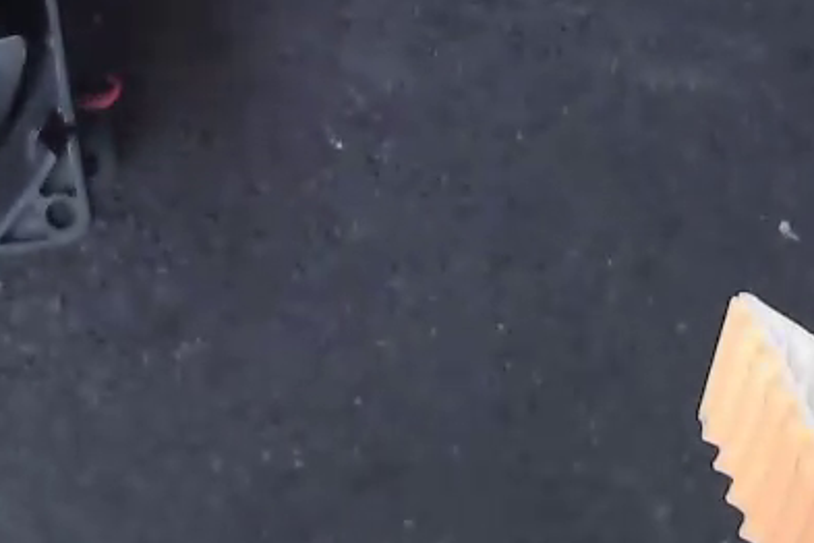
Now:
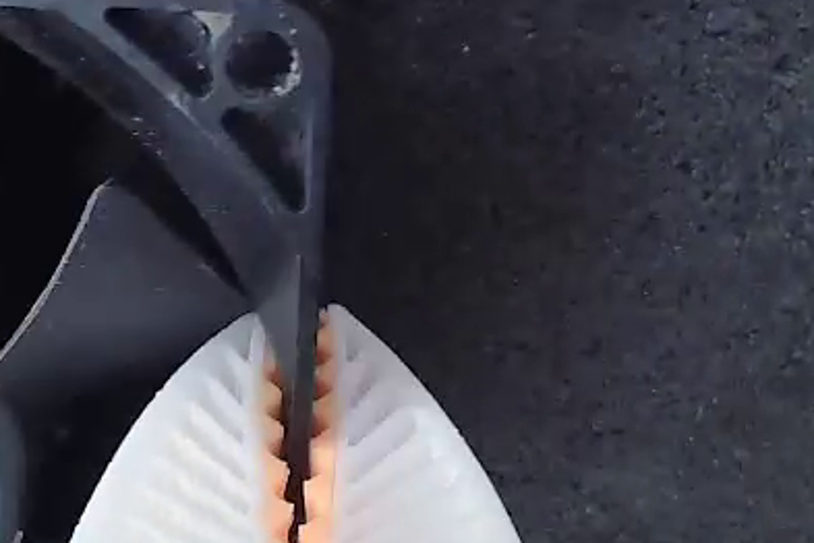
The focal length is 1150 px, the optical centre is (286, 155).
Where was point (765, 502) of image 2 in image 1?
[480, 92]
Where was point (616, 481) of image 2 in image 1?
[365, 62]
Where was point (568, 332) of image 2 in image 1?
out of view
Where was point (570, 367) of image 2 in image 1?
out of view
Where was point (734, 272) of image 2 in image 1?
out of view
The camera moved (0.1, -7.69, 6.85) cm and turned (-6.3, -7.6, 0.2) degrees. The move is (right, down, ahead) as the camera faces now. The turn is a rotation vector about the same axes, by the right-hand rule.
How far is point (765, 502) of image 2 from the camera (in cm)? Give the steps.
In image 1: (480, 92)
Lens distortion: too large to triangulate
Depth ≈ 12.5 cm
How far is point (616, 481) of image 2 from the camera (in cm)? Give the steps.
In image 1: (365, 62)
Lens distortion: too large to triangulate
Depth ≈ 12.6 cm
